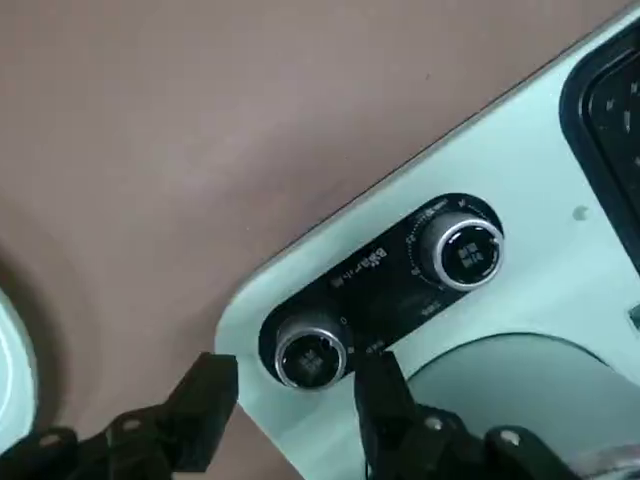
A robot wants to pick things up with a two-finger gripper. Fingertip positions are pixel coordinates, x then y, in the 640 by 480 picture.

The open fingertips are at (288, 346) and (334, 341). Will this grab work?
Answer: No

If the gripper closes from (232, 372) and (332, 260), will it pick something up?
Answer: No

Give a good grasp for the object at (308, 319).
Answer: [[254, 347], [368, 340]]

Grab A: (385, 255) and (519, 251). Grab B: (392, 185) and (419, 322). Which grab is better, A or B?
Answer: A

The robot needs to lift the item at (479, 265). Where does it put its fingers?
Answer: [[419, 300], [482, 193]]

